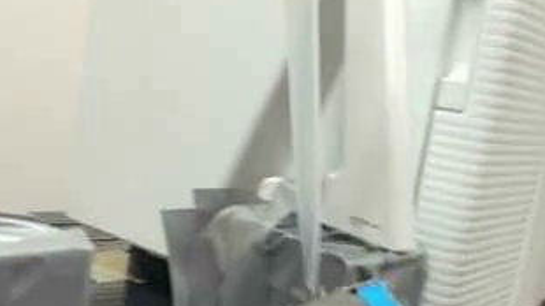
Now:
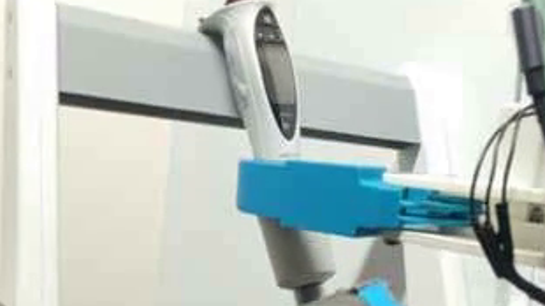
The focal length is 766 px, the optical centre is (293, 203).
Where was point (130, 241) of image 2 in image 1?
[61, 20]
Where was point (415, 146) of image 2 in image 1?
out of view
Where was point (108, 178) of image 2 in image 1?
out of view
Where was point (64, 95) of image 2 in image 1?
out of view
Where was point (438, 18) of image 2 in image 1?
out of view
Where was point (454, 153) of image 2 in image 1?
out of view
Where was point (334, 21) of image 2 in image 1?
out of view
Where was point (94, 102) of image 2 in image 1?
out of view
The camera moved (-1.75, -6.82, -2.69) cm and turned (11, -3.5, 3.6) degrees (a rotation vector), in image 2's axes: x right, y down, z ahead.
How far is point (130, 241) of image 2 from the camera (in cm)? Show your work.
Match in image 1: (61, 20)
Lens distortion: small
Without the rotation = (61, 20) rotated by (-11, 3.5, -3.6) degrees = (110, 185)
Disparity in y = 185 - 241 = -56 px
Pixels from centre = 185 - 203 = -18 px
Depth = (focal length * move down - pixels from centre * move ahead) / disparity = (766 * (-6.82) - (-18) * (-2.69)) / (-56) = (-5224.12 - 48.42) / (-56) = -5272.54 / (-56) = 94.2 cm
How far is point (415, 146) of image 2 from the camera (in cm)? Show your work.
Match in image 1: out of view, so can't triangulate
Depth ~ 53.1 cm
